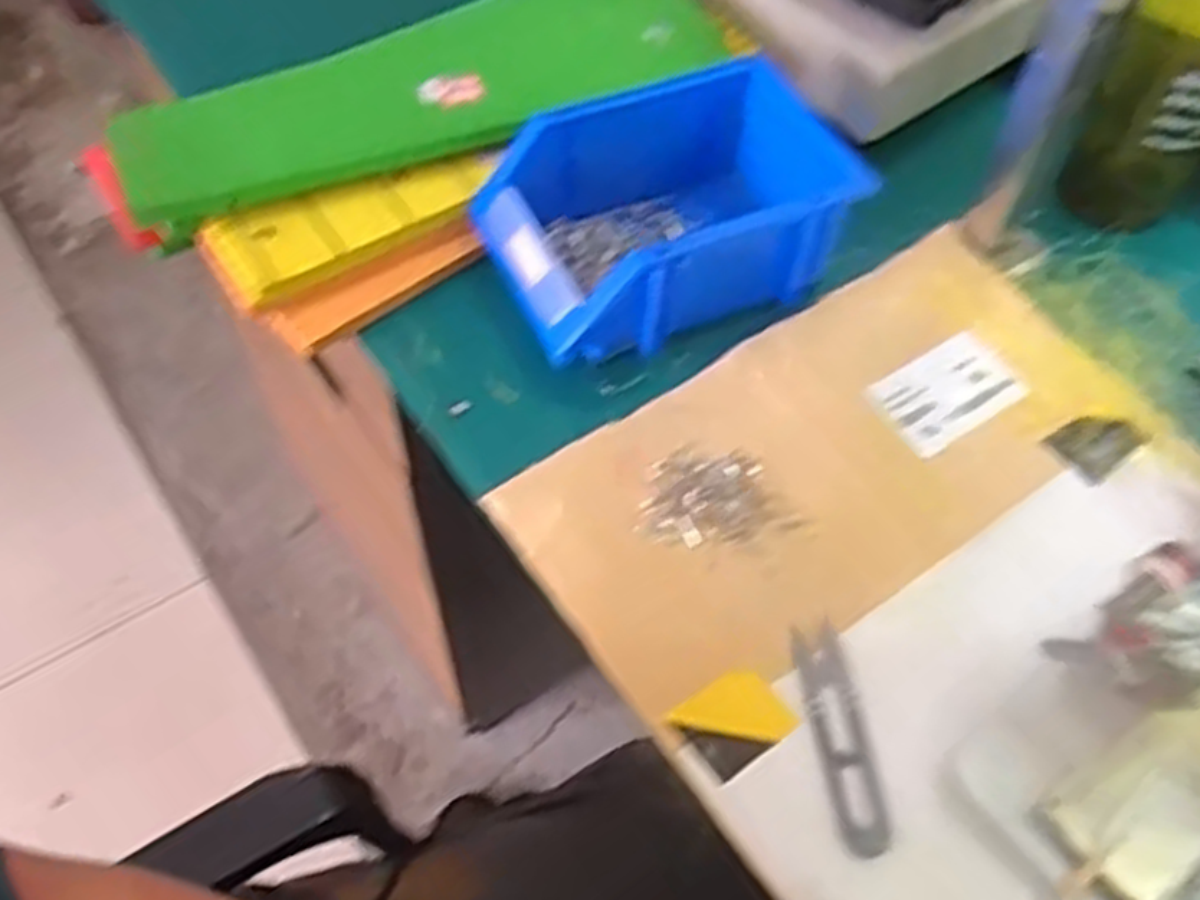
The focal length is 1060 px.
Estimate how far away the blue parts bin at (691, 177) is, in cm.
57.6
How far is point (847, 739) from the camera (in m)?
0.440
